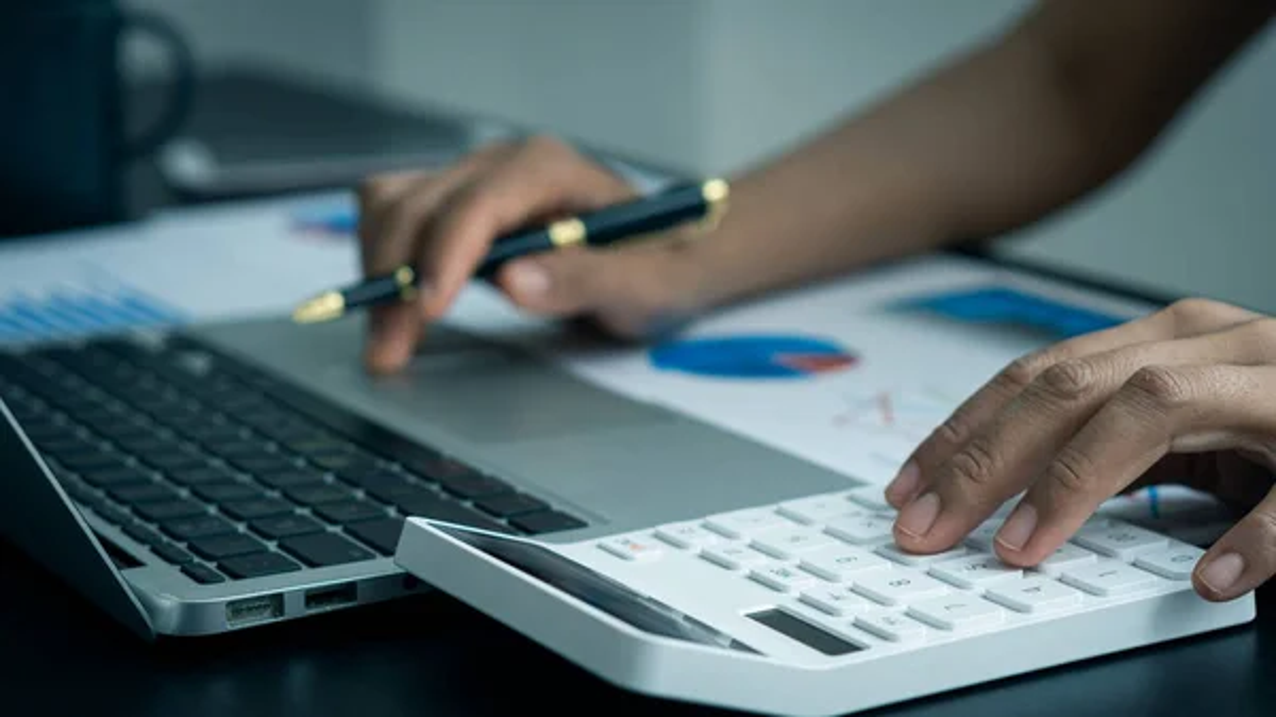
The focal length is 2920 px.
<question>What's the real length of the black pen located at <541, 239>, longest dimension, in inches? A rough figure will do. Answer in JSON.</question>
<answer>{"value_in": 5}</answer>
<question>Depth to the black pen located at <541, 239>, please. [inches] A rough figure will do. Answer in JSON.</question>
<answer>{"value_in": 33}</answer>
